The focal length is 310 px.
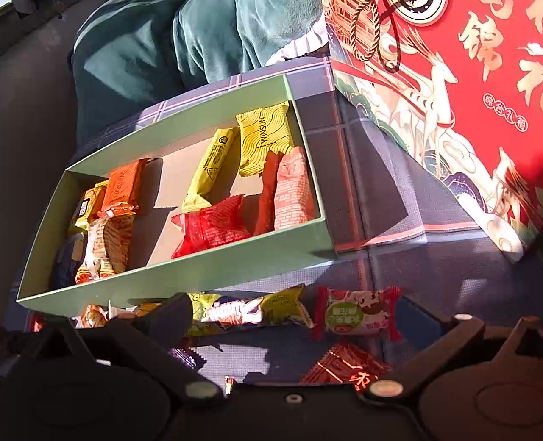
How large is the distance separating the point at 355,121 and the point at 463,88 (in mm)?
177

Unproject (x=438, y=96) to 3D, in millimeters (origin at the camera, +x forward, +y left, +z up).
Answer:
(211, -131, 99)

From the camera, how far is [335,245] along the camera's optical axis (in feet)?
0.883

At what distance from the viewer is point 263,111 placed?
0.382m

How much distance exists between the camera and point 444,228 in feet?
0.790

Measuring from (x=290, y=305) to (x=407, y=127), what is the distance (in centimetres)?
20.3

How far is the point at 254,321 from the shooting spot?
0.229m

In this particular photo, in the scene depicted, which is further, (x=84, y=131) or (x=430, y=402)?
(x=84, y=131)

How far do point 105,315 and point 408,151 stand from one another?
1.183ft

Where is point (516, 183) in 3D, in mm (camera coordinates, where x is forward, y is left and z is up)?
(171, -170, 26)

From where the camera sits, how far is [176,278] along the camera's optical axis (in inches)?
10.17

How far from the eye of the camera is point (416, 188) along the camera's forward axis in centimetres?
27.0

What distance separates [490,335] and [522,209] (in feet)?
0.530

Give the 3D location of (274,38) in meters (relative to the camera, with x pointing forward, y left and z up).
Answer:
(0.477, -0.001, 0.311)

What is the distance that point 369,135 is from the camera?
0.328 meters

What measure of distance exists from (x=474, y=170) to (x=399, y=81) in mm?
107

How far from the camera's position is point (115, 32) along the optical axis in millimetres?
583

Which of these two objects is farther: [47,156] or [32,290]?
[47,156]

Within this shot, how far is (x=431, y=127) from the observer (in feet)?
0.792

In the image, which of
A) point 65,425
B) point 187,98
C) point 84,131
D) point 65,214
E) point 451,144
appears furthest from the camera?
point 84,131

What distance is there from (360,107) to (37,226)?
600 mm

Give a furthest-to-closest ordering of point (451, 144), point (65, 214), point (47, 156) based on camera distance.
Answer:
point (47, 156) → point (65, 214) → point (451, 144)
